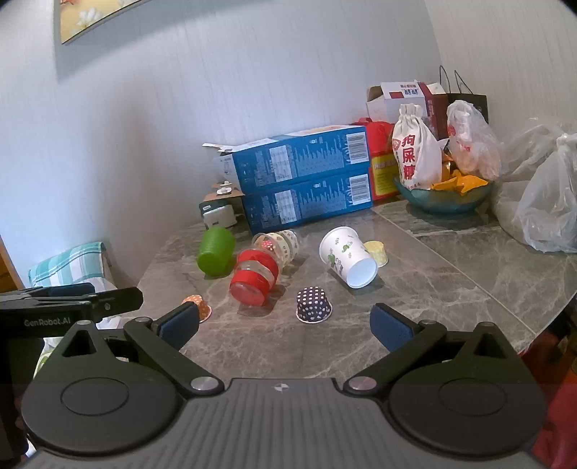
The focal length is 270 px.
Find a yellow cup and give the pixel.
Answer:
(377,253)

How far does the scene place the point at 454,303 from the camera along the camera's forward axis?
288mm

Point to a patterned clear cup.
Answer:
[285, 245]

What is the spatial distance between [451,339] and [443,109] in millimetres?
901

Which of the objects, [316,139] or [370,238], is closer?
[370,238]

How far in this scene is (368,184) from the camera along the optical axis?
613mm

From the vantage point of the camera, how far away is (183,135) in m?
0.737

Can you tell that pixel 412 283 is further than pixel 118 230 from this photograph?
No

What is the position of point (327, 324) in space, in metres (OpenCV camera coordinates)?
(0.054, 0.106, 0.323)

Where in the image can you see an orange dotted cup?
[203,311]

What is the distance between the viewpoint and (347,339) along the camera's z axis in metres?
0.292

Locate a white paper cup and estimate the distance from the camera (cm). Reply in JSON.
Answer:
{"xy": [348, 256], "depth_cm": 36.0}

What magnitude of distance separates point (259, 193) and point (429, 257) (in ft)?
1.228

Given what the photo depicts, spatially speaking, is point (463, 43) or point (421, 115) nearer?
point (421, 115)

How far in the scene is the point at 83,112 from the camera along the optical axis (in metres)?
0.632

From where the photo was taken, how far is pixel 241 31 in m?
0.634

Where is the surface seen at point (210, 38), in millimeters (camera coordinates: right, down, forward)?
(-226, -615, 628)

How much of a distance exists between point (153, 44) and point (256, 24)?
32.9 centimetres

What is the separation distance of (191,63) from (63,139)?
518 mm

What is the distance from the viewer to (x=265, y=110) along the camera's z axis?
0.750 meters

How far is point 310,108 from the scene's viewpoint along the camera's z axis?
76.6 cm

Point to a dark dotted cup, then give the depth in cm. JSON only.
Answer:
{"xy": [313, 305], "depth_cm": 32.7}

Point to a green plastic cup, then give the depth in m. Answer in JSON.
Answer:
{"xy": [215, 251], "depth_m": 0.485}
